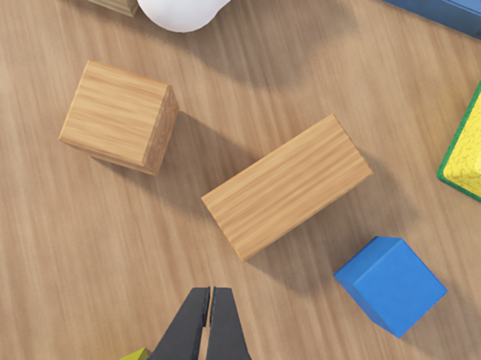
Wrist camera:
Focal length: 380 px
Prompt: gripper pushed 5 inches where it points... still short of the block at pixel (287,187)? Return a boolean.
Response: false

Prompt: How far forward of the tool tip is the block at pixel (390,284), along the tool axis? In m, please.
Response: approx. 0.044 meters

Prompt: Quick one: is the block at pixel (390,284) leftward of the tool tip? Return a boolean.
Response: false

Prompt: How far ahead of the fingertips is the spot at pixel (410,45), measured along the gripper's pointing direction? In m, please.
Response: approx. 0.122 meters

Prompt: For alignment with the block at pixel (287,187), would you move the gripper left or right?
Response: right

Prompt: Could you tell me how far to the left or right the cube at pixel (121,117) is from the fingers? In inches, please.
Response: 1.7 inches left

